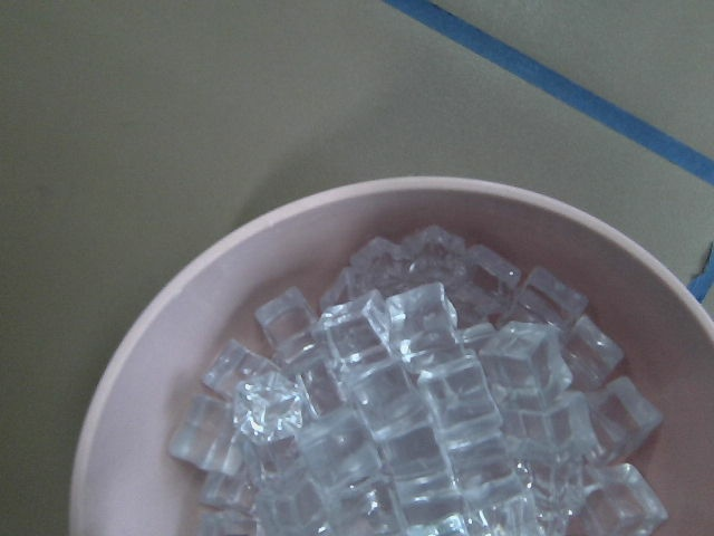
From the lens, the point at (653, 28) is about 236 millimeters away.
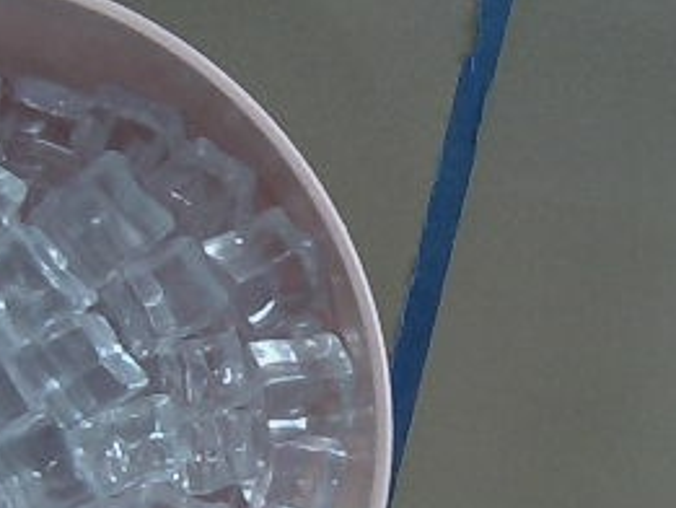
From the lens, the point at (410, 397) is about 357 millimeters away.
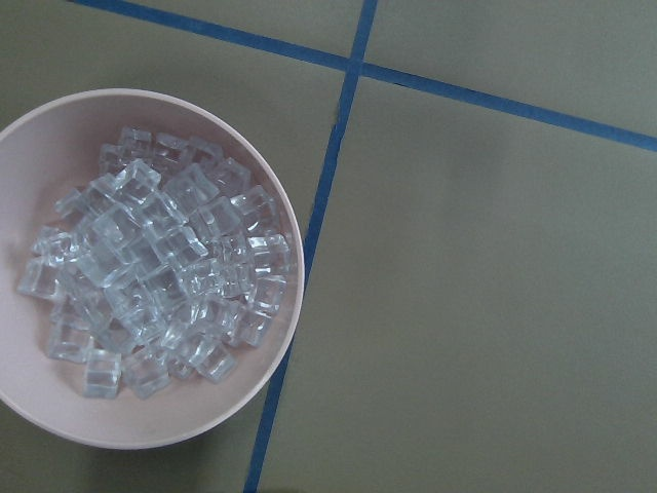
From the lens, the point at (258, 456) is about 371 millimeters away.
